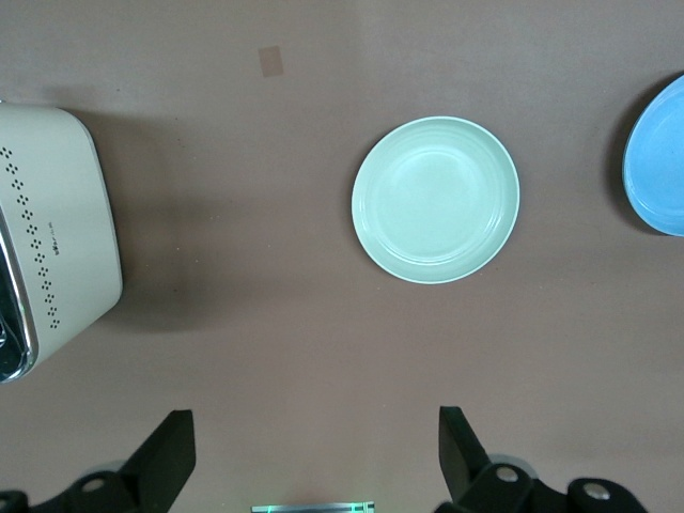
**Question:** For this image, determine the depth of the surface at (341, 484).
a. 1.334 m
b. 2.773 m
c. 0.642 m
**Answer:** c

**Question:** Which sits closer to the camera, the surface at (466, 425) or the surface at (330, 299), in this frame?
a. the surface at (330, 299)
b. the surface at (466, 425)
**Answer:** b

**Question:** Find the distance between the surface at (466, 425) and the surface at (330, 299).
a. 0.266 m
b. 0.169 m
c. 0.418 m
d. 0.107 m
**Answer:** c

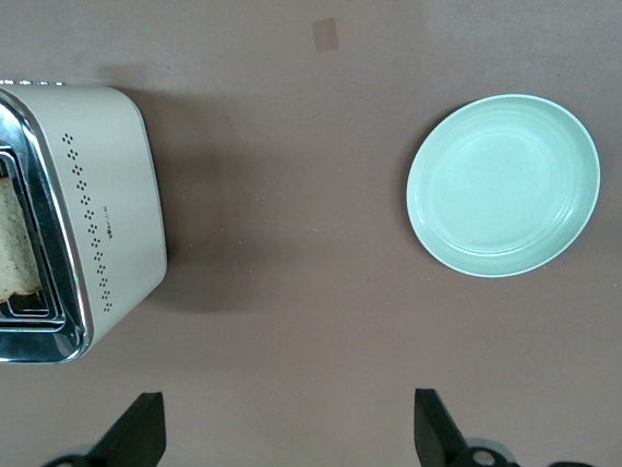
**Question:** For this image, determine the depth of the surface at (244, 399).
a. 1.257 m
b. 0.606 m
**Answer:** b

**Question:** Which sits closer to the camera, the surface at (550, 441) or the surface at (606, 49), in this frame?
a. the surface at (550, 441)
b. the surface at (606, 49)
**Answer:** b

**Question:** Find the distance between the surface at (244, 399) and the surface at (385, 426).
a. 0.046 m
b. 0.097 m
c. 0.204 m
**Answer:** c

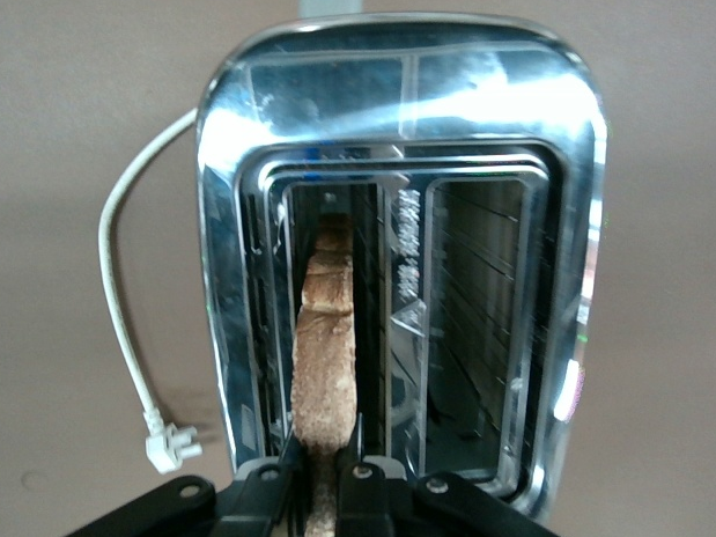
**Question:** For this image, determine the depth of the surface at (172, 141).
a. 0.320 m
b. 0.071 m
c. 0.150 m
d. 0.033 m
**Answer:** a

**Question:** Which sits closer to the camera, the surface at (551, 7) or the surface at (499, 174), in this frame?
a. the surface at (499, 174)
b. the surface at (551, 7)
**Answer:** a

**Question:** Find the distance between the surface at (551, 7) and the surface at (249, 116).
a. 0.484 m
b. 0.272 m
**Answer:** b

